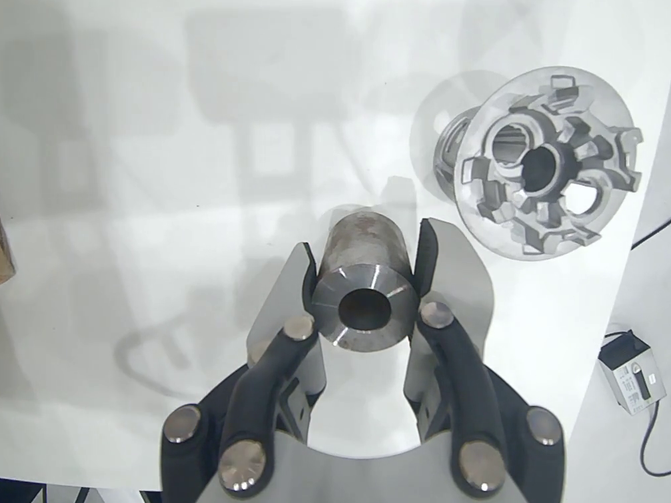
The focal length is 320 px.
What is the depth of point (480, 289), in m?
0.089
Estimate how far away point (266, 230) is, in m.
0.156
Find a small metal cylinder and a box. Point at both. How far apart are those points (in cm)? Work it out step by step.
Small metal cylinder: at (364, 298), depth: about 10.3 cm
Box: at (628, 364), depth: about 92.1 cm
Gap in the image plane: about 83.7 cm
Depth gap = 92.1 - 10.3 = 81.8 cm
Distance = sqrt(gap in the image plane^2 + depth gap^2) = sqrt(83.7^2 + 81.8^2) = 117.0 cm
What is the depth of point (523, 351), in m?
0.186
